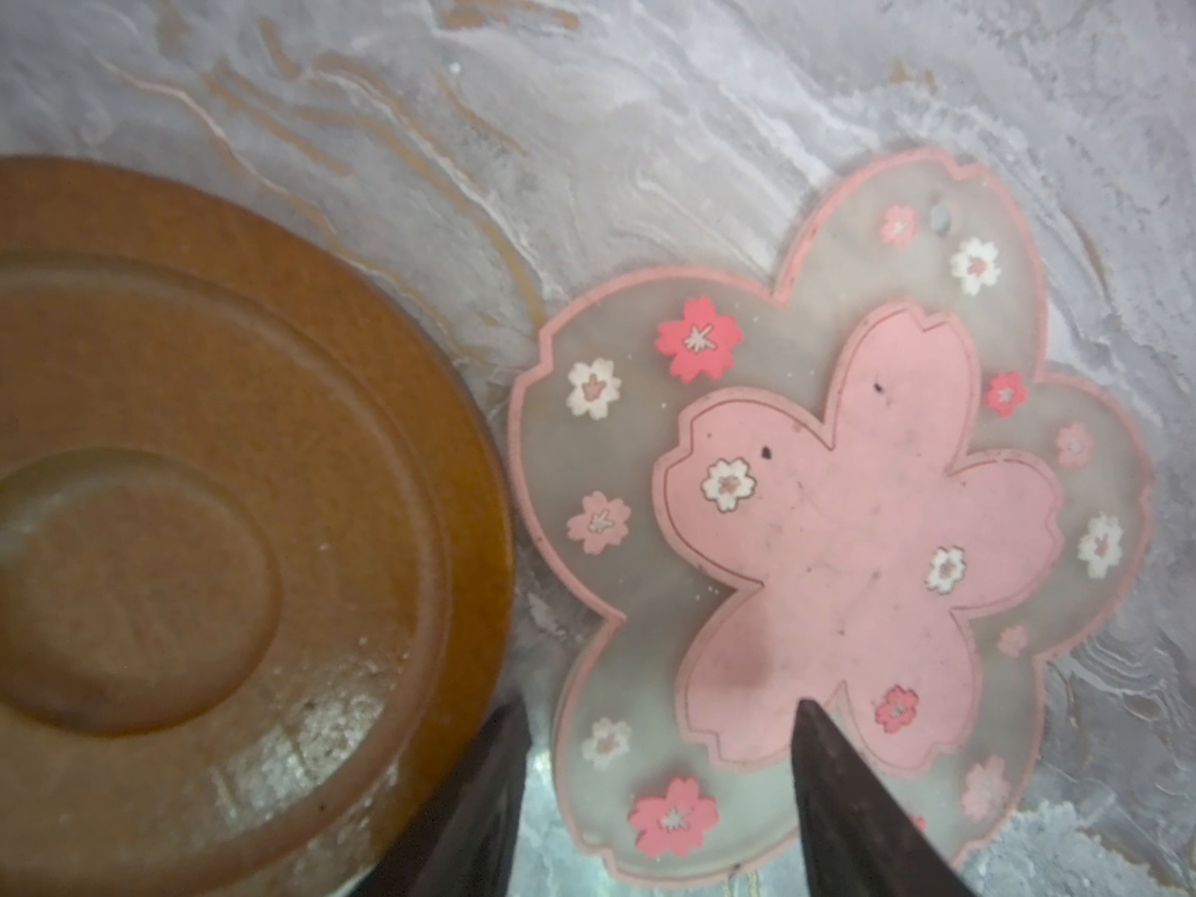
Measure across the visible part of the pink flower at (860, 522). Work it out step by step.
Actual size ~ 9.3 cm
Edges: (841, 353), (888, 769)
Size in the image = sqrt((888 - 841)**2 + (769 - 353)**2) = 419 px
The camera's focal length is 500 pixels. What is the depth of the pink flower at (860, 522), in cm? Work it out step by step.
Distance from the camera = focal length * actual size / size in the image = 500 * 9.3 / 419 = 11.1 cm
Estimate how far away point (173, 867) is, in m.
0.078
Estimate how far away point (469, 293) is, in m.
0.087
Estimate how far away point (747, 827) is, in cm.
11.2
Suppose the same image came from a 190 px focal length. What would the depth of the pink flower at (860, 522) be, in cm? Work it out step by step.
Distance from the camera = focal length * actual size / size in the image = 190 * 9.3 / 419 = 4.2 cm
